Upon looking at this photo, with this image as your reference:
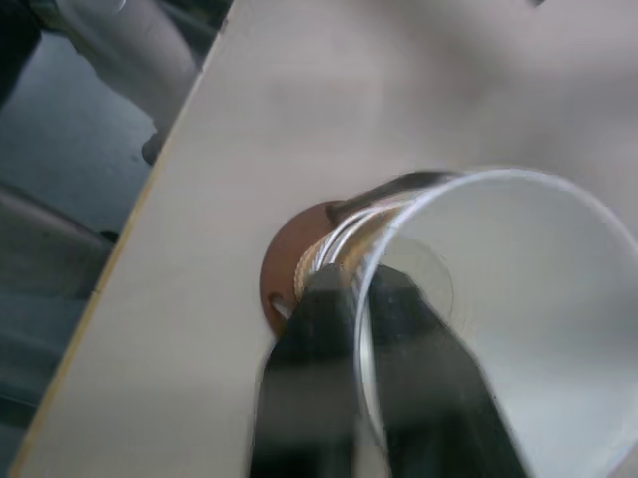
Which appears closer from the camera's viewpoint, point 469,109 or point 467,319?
point 467,319

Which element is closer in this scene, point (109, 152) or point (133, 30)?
point (133, 30)

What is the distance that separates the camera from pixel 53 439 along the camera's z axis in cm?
21.2

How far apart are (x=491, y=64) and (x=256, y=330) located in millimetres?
263

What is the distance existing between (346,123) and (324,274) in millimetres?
207

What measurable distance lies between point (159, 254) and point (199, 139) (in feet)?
0.244

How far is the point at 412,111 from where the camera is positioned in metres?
0.280

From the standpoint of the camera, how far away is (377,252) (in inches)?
3.09

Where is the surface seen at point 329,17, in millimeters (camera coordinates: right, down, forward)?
(11, -154, 271)

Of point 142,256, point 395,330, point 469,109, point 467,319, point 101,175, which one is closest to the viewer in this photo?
point 395,330

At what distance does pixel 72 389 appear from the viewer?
216 mm

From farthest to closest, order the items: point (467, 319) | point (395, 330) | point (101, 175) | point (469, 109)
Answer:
point (101, 175) > point (469, 109) > point (467, 319) > point (395, 330)

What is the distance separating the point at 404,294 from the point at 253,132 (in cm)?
20.3

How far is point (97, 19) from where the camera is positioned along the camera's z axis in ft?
1.087

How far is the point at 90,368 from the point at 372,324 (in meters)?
0.209

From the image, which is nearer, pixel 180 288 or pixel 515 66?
pixel 180 288

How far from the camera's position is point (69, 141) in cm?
84.3

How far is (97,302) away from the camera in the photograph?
22.1 centimetres

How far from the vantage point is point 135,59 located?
1.223 feet

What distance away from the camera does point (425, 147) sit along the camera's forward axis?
0.917 feet

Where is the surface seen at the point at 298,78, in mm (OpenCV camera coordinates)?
(-10, -108, 262)

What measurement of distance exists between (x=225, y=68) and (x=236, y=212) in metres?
0.094

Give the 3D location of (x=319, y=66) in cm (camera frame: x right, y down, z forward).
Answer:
(0.4, -11.8, 26.7)
